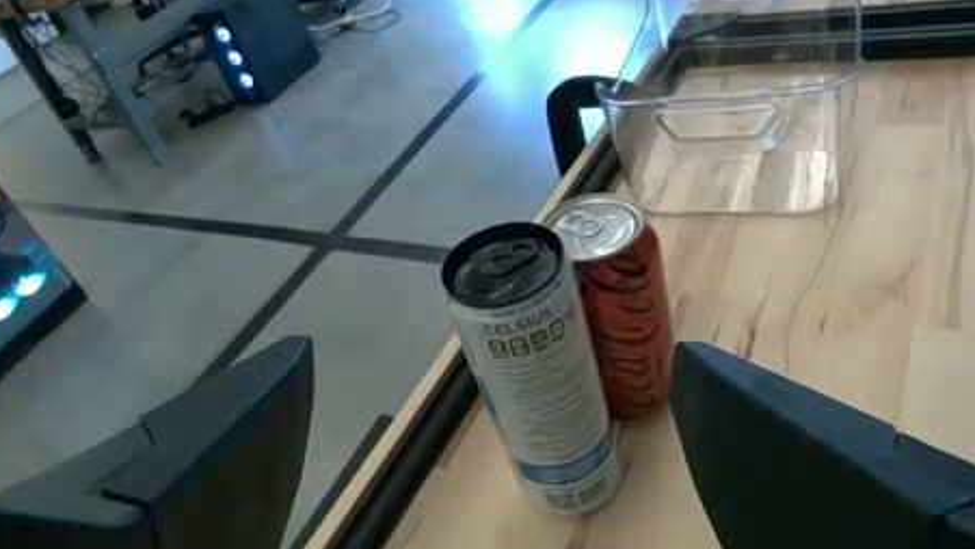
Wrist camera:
Prompt: How much jaw opening does the silver can at column 515, row 308 require? I need it in inches.
Response: 2.1 inches

Prompt: I want to know how far the silver can at column 515, row 308 is from the red can at column 602, row 225. I need it in inches.
Response: 3.8 inches

